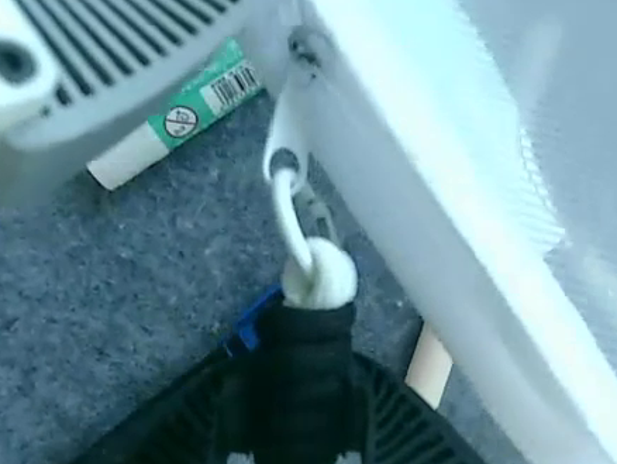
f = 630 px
Prompt: Estimate the camera's range to pixel (68, 127). I need it in centimetres. Format: JSON
Response: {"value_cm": 8.9}

Prompt: If you measured from the camera, would pixel (385, 371) or pixel (171, 370) be closer? Format: JSON
Response: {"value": "pixel (385, 371)"}

Prompt: hey which is further back, pixel (230, 127) or pixel (42, 110)
Format: JSON
Response: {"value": "pixel (230, 127)"}

Prompt: i need the depth for pixel (141, 440)
I need it in centimetres. Format: JSON
Response: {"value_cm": 9.8}

Prompt: Range to pixel (9, 301)? I need it in centimetres. Format: JSON
Response: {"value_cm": 20.0}

